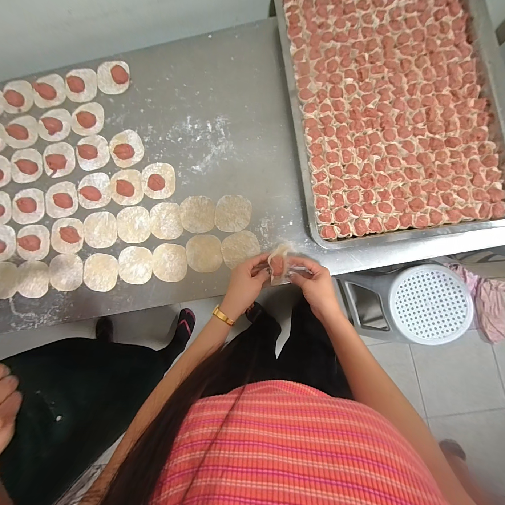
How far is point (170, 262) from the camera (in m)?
0.490
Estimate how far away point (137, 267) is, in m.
0.496
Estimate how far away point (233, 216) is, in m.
0.495
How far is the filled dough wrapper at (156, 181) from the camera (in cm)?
50.1
